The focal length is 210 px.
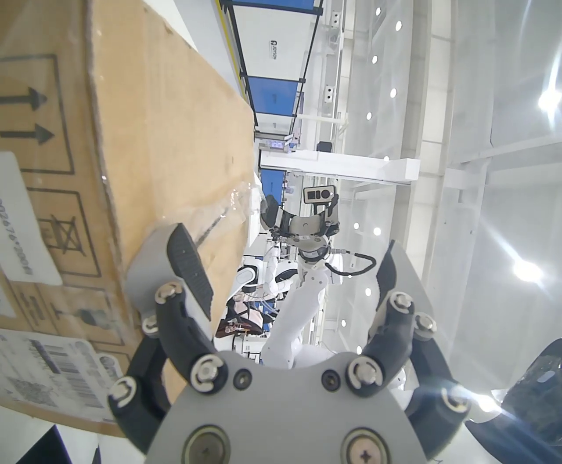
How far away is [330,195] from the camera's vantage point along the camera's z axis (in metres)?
0.419

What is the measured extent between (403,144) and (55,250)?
6146 mm

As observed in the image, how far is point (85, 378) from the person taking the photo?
3.93 inches

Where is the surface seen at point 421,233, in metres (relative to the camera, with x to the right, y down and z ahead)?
(3.165, 0.054, 4.876)

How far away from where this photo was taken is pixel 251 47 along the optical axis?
2.807 metres

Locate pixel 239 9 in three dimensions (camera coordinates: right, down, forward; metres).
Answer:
(-0.551, -2.546, 2.228)

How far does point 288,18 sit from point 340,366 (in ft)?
11.050

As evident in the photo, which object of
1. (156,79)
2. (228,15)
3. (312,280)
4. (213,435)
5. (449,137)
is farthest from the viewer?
(449,137)

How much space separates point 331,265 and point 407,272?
0.358 metres

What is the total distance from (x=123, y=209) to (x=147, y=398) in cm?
6.2

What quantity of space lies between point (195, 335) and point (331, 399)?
0.045 m

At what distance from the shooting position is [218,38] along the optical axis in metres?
2.282

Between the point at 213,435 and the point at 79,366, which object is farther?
the point at 79,366

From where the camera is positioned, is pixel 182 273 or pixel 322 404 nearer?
pixel 322 404

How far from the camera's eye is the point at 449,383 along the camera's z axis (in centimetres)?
6.1

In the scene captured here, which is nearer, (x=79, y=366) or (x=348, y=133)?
(x=79, y=366)

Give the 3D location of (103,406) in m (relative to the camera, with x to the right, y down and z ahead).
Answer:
(-0.107, 0.102, 0.111)

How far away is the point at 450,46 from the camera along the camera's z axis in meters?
4.089

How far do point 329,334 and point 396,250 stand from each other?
7.540m

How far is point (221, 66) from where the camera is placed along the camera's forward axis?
100.30 inches

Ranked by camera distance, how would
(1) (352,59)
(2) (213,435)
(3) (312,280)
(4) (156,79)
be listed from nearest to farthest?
1. (2) (213,435)
2. (4) (156,79)
3. (3) (312,280)
4. (1) (352,59)

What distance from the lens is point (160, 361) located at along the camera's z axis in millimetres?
74

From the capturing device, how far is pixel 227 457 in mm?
43
